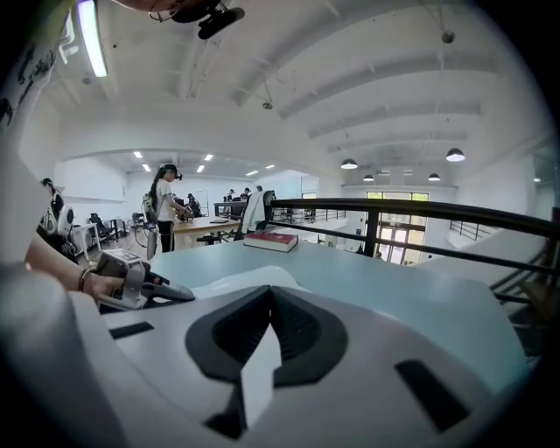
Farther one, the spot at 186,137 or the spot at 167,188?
The spot at 186,137
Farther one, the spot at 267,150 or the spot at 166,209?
The spot at 267,150
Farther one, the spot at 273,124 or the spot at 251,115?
The spot at 273,124
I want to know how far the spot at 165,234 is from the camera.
1.49 m
